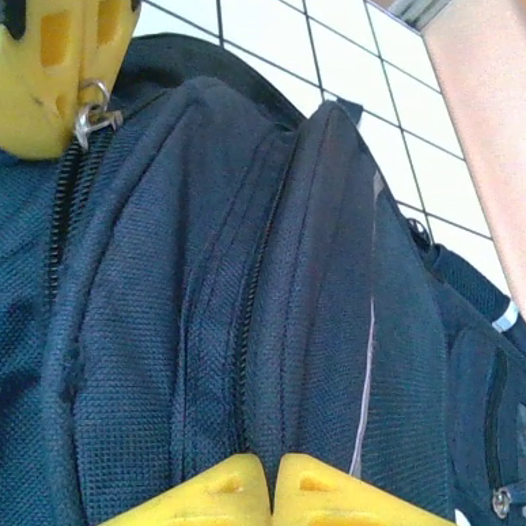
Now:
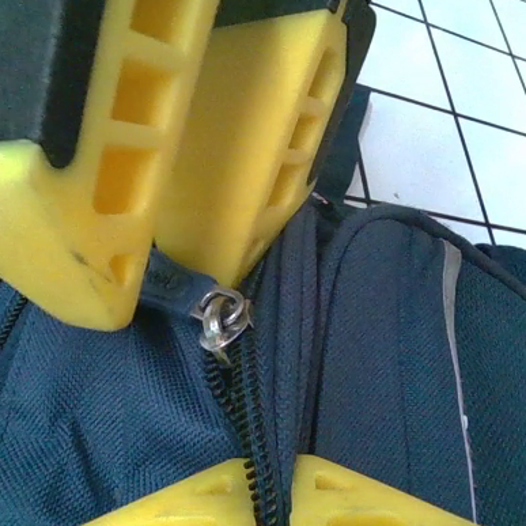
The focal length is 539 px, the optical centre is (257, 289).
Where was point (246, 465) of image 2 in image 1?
on the gripper
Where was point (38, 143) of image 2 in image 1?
moved
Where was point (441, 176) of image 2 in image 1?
hidden
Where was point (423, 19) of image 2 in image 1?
[318, 84]
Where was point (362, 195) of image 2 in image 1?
hidden
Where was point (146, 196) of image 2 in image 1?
moved
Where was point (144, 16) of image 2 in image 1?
out of view
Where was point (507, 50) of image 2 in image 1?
[397, 123]
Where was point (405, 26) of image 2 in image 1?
[300, 88]
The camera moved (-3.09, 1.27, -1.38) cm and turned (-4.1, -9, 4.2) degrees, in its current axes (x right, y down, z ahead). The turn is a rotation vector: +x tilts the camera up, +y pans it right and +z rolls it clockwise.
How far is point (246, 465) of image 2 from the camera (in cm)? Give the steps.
Match in image 1: it moves with the camera, so can't triangulate
Estimated depth ≈ 8.4 cm
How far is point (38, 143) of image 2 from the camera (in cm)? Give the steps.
Match in image 1: it moved, so can't triangulate
Estimated depth ≈ 5.8 cm
